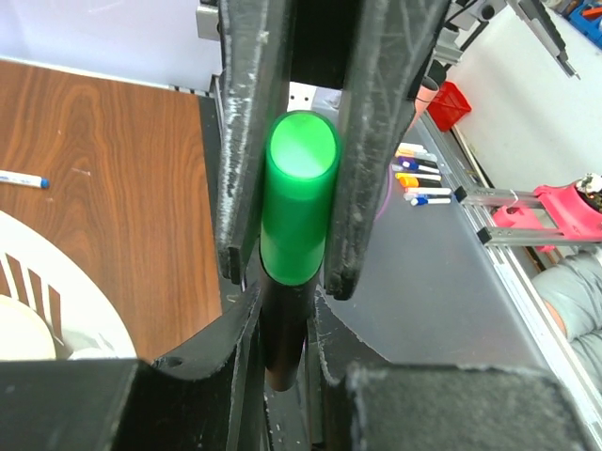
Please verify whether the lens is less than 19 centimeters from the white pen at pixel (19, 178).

Nope.

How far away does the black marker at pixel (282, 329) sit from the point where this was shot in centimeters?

11.0

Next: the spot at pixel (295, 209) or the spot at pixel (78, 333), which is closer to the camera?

spot at pixel (295, 209)

